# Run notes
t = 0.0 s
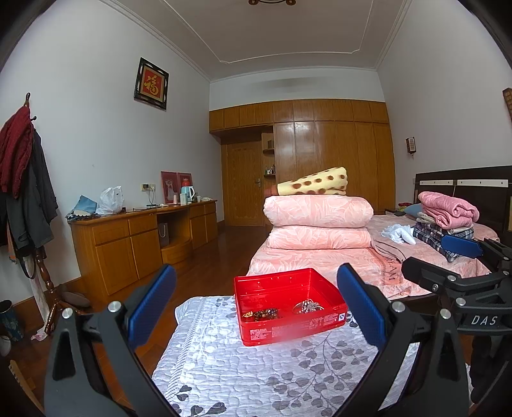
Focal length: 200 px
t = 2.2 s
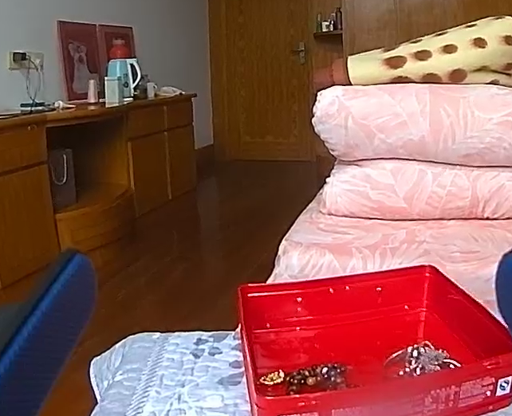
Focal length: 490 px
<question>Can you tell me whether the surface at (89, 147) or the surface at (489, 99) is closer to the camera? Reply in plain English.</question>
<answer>Should be the surface at (489, 99).</answer>
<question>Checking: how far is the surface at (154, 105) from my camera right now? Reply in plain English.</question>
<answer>About 2.61 meters.</answer>
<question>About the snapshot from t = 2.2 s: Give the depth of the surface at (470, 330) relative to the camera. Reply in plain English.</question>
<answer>It's roughly 0.50 meters from the lens.</answer>
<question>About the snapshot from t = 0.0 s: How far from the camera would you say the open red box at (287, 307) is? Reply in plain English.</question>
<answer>The camera is 0.48 meters from the open red box at (287, 307).</answer>
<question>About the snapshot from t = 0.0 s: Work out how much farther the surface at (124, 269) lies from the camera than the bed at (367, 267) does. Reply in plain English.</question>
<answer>I'd say 0.48 meters.</answer>
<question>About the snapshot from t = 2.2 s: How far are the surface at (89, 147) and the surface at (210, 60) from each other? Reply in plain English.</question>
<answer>About 2.19 meters apart.</answer>
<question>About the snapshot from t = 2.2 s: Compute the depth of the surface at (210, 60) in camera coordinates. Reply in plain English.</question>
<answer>Maybe 4.28 meters.</answer>
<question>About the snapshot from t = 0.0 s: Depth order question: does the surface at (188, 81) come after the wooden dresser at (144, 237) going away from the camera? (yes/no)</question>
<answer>Yes.</answer>
